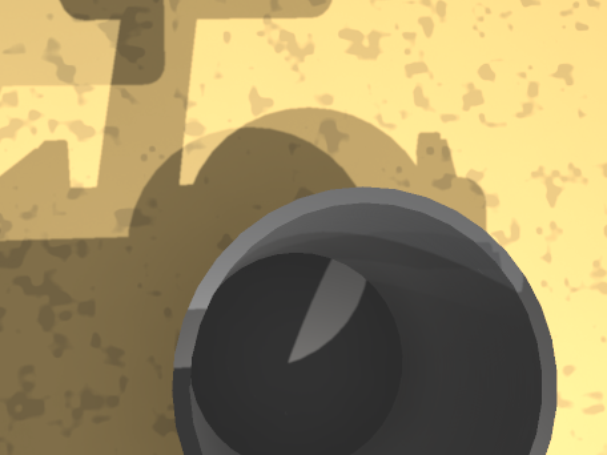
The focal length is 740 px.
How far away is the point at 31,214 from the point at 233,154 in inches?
2.47

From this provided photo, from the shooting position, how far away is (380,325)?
0.741 ft

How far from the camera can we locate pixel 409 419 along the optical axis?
0.20 metres

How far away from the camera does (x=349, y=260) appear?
216 mm

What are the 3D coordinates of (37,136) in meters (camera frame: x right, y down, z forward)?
(-0.080, -0.027, 0.222)

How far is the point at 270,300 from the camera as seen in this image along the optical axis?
22.2 cm

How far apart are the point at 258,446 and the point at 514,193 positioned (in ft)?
0.38

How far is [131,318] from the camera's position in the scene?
0.718 ft

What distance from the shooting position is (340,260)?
0.731 ft

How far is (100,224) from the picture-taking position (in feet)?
0.73

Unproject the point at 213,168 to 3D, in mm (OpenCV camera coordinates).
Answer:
(-28, -18, 229)

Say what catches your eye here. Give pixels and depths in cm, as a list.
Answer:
- mug (358, 386): 22.2 cm

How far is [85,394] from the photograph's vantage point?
0.702 ft
